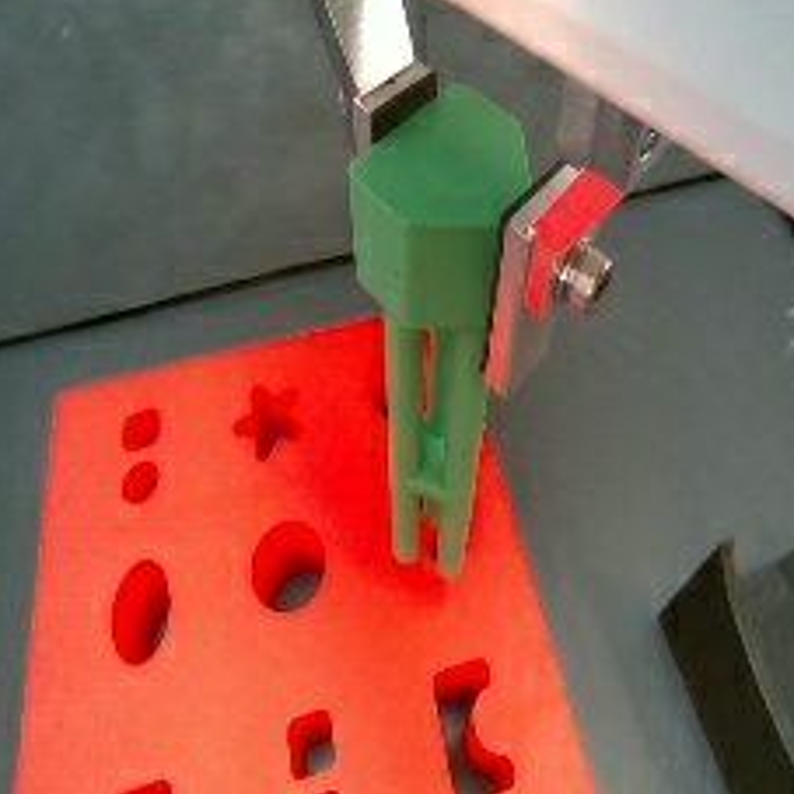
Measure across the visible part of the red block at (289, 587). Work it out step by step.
Real size ≈ 23.2 cm
Opposite edges: (40, 587), (533, 587)
Size in the image = 533 - 40 = 493 px
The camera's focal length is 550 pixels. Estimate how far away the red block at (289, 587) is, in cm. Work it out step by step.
Depth = focal length · real size / size in the image = 550 · 23.2 / 493 = 25.9 cm
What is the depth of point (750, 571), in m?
0.319
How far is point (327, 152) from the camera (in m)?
0.396
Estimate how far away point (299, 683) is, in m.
0.239
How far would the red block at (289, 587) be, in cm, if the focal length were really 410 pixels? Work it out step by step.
Depth = focal length · real size / size in the image = 410 · 23.2 / 493 = 19.3 cm
